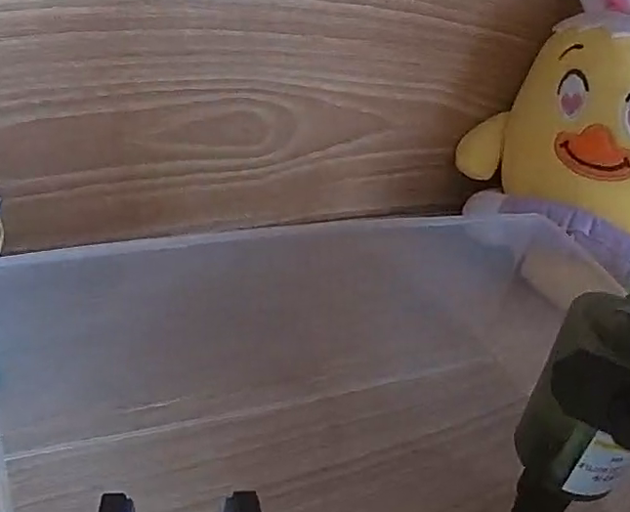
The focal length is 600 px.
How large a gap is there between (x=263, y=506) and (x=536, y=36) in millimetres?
343

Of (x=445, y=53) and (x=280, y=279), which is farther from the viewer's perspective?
(x=445, y=53)

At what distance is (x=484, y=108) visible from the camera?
38.7 centimetres

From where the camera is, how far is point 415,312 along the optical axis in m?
0.255

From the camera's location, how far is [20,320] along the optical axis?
0.164 metres

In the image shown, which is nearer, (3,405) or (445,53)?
(3,405)

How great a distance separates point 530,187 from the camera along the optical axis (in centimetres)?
32.9

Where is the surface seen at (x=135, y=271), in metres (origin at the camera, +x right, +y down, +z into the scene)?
(-0.054, 0.004, 0.175)

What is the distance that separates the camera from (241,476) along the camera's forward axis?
0.200 m

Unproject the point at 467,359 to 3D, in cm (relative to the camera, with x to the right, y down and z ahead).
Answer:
(7.5, 4.7, 28.2)

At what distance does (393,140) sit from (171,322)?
8.50 inches

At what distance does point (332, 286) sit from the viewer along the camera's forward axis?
0.727 feet

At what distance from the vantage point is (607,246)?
27.2 centimetres

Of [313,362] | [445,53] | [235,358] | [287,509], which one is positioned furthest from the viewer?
[445,53]

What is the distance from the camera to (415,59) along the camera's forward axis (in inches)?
13.27

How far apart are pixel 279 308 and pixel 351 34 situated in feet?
0.554

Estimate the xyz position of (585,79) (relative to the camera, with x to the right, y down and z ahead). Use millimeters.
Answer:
(153, -102, 302)

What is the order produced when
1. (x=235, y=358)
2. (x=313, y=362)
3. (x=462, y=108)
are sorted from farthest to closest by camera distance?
1. (x=462, y=108)
2. (x=313, y=362)
3. (x=235, y=358)

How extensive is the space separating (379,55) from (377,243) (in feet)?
0.490

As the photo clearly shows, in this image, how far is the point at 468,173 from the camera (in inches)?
14.95

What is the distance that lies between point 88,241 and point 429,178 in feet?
0.735

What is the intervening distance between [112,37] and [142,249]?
0.124 metres

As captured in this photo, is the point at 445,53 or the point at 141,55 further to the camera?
the point at 445,53
